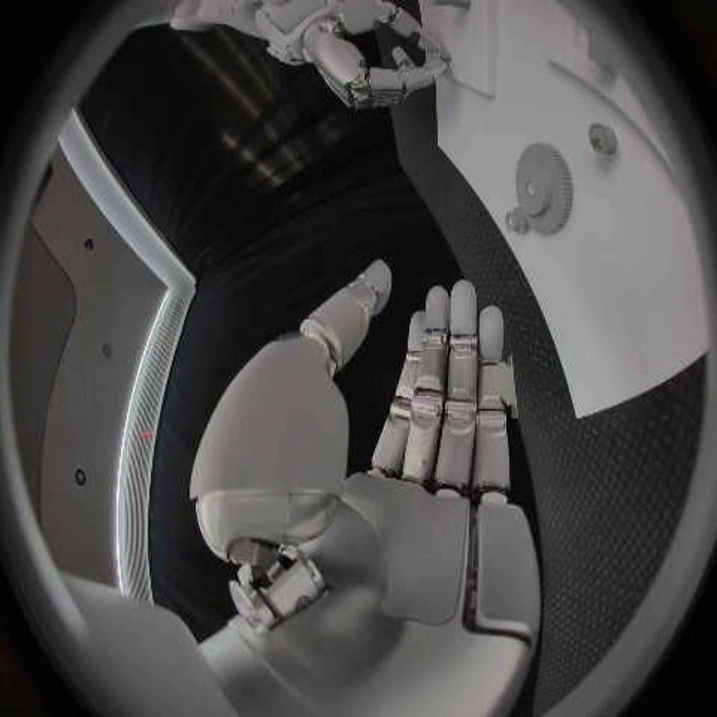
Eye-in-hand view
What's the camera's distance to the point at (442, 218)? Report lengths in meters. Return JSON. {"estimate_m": 0.36}
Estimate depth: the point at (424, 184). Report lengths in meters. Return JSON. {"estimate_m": 0.40}
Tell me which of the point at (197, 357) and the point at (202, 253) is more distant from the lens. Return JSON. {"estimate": "point at (202, 253)"}
